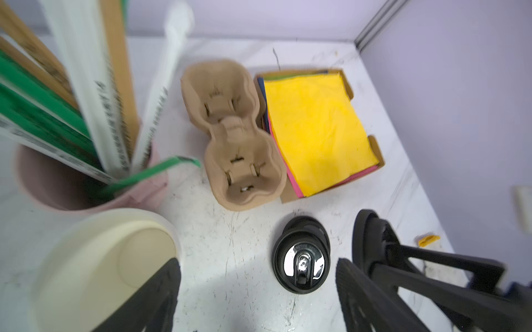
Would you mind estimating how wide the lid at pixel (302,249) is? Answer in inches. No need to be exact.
3
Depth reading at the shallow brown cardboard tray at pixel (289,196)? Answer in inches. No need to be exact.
11
